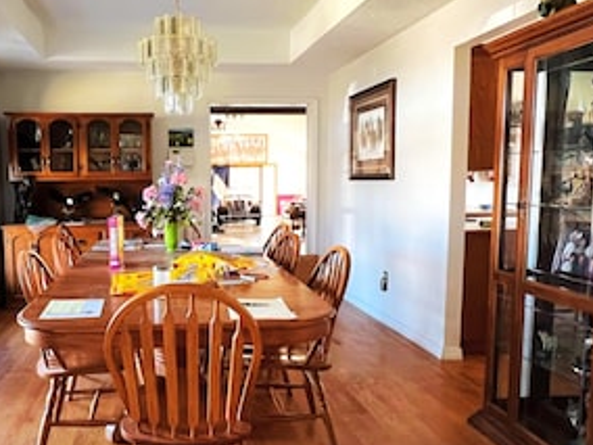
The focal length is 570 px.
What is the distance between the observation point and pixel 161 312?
6.31 feet

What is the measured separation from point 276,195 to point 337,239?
5703mm

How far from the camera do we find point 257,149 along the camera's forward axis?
38.0 ft

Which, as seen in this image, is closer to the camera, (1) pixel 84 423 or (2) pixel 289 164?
(1) pixel 84 423

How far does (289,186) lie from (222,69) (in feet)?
20.5

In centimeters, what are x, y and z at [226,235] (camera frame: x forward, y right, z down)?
(1069, -139, 24)

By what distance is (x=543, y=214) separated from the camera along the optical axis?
2.59 metres

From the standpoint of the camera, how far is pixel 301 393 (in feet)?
10.6

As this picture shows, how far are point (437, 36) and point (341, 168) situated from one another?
2182 mm

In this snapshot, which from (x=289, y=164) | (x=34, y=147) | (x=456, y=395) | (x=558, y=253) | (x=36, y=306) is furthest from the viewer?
(x=289, y=164)

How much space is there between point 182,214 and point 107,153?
2.81 m

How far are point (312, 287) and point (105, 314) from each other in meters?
1.15

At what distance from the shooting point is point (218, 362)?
1.67 metres

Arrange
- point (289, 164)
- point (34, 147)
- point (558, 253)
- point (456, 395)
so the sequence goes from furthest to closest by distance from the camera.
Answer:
point (289, 164), point (34, 147), point (456, 395), point (558, 253)

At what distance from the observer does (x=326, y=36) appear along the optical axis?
457cm

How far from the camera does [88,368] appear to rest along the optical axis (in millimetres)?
2184

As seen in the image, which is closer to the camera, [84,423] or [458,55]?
[84,423]

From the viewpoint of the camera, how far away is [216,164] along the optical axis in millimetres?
11604

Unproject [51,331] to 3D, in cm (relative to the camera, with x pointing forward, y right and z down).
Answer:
(174, -81, 36)

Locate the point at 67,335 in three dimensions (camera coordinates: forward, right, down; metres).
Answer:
(1.75, -0.76, 0.37)

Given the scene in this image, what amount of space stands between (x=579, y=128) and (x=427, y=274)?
1896 millimetres

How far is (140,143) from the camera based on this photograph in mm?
5671

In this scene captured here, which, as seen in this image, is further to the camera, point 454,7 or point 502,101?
point 454,7
